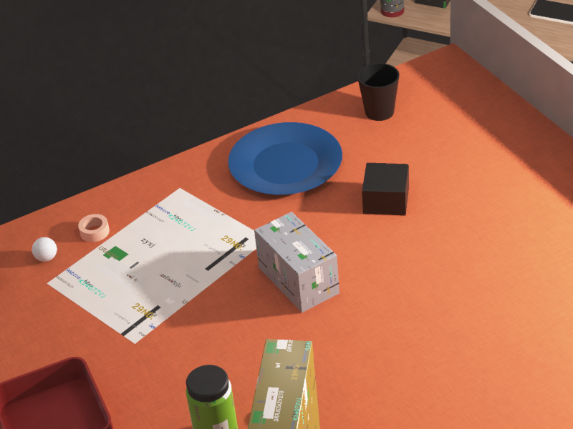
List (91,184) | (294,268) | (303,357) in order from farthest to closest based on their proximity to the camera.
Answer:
(91,184), (294,268), (303,357)

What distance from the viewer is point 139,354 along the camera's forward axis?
1.98 m

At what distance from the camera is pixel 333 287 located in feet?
6.64

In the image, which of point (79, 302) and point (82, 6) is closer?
point (79, 302)

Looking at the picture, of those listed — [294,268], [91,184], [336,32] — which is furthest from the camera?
[336,32]

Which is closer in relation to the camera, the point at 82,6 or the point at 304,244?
the point at 304,244

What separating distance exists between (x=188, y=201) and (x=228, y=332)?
32.0 centimetres

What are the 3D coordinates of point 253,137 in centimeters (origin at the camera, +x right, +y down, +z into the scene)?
(-5.8, -13.6, 232.8)

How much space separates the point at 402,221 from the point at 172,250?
37.9cm

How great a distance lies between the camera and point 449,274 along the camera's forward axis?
2054mm

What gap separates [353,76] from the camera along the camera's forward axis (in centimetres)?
386.4

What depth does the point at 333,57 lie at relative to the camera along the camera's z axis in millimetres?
3945

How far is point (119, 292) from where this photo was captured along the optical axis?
2.08 metres

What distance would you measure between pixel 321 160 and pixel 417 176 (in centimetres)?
16.9

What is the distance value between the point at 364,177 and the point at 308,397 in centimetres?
58.9

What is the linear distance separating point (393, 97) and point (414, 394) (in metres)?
0.65

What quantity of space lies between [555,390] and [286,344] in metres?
0.43

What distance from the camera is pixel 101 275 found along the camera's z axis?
2112mm

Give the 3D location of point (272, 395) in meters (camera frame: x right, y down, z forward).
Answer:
(-0.017, 0.223, 1.615)

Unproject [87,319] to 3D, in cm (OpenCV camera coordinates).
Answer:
(-30.9, 16.4, 204.0)

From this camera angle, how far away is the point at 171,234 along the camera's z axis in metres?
2.17

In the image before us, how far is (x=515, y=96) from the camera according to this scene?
2.38 m
